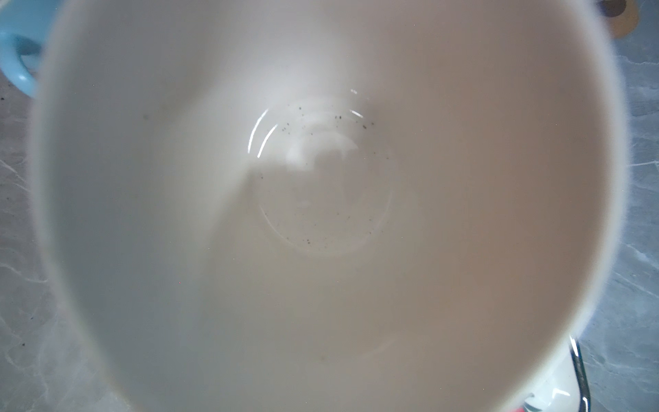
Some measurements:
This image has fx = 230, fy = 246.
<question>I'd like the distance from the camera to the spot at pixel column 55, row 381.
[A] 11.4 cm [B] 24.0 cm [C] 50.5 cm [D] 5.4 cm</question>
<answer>B</answer>
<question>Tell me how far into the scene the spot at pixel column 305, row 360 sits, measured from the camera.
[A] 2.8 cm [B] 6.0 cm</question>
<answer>B</answer>
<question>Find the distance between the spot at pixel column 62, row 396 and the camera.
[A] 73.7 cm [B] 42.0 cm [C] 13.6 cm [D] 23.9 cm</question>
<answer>D</answer>
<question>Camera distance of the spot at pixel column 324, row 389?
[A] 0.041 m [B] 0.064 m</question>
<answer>B</answer>
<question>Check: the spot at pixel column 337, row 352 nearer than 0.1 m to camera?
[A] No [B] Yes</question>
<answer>B</answer>
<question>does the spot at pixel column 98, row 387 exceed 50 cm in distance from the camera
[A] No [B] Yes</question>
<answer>A</answer>
